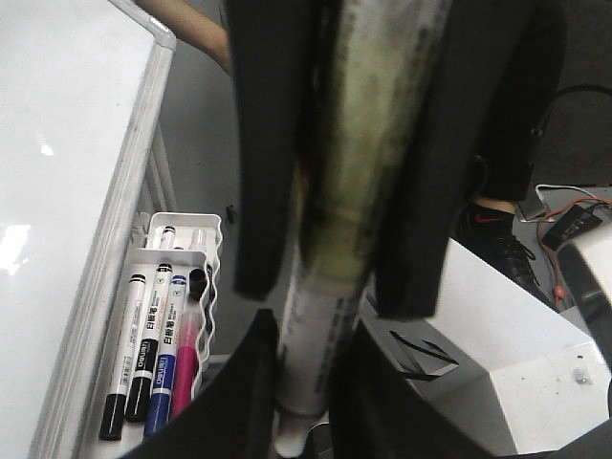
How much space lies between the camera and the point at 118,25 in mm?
393

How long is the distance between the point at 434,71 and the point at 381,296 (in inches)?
1.55

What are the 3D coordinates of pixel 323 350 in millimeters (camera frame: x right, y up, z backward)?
(3, -26, -87)

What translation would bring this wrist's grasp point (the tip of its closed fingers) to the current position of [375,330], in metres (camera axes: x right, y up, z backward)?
(0.073, -0.094, -0.382)

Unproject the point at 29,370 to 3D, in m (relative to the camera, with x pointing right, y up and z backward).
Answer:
(-0.126, -0.072, -0.215)

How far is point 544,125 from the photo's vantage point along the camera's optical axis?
860 millimetres

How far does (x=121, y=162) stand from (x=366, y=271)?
0.898 feet

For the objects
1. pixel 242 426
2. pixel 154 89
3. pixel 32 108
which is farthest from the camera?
pixel 154 89

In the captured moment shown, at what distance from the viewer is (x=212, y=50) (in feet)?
2.917

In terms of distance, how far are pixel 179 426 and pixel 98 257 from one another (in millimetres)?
223

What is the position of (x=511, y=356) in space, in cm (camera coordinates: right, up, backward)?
(20.3, -14.4, -47.1)

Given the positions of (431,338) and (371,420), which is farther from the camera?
(431,338)

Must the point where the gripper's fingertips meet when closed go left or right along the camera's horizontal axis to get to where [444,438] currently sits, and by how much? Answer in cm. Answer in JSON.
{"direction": "right", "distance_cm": 1.9}

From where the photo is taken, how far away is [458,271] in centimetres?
46.8

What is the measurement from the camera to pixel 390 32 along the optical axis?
6.7 cm

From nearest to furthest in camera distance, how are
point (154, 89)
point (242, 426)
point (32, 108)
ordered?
point (242, 426) < point (32, 108) < point (154, 89)

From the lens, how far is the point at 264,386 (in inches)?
3.13

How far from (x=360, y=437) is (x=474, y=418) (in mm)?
474

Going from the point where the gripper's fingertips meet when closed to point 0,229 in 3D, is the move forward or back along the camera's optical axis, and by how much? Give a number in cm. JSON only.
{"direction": "forward", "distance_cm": 12.2}

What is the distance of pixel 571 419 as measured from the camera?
1.473 ft

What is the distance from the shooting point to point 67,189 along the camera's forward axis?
0.911 ft

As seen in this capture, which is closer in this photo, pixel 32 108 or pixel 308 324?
pixel 308 324

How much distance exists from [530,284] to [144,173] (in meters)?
0.851

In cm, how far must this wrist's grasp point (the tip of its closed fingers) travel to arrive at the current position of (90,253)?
19.4

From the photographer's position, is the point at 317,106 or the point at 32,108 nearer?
the point at 317,106

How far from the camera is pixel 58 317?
237 millimetres
